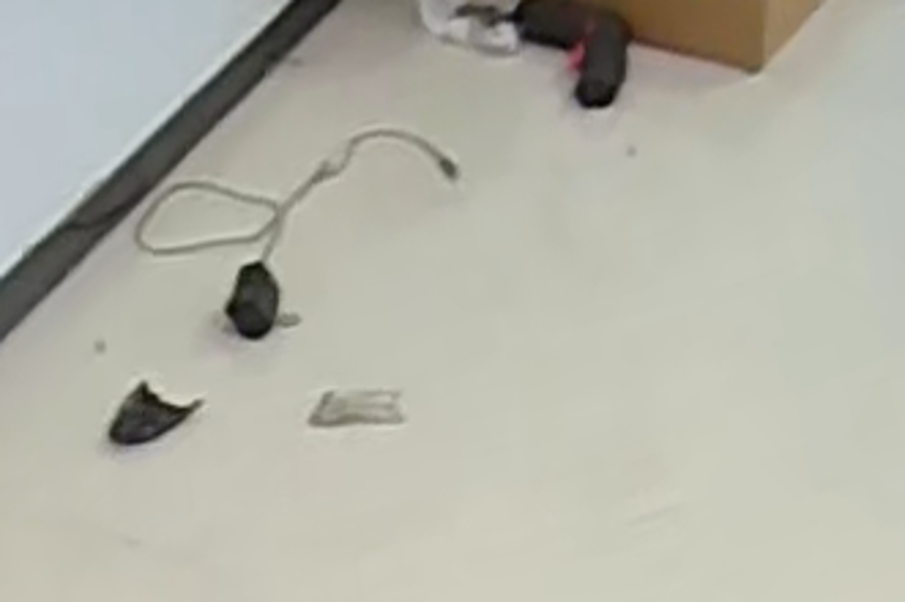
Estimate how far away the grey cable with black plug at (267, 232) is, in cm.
172.6
